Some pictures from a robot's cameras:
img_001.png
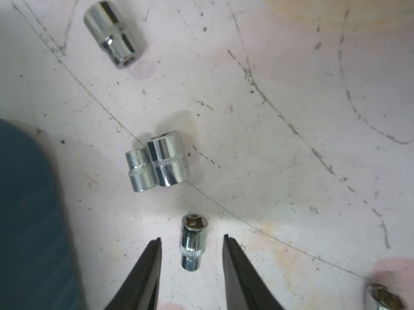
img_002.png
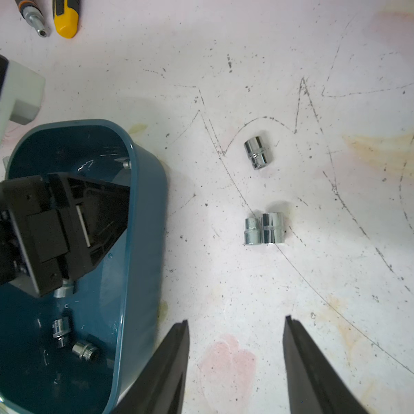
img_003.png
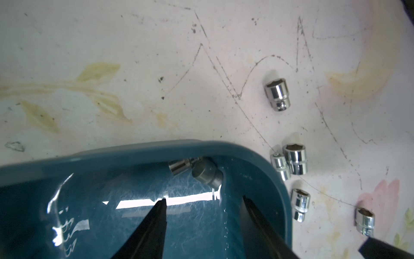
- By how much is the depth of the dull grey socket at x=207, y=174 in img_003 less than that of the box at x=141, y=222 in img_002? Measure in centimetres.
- 8.1 cm.
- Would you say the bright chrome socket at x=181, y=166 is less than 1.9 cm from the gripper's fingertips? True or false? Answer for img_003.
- False.
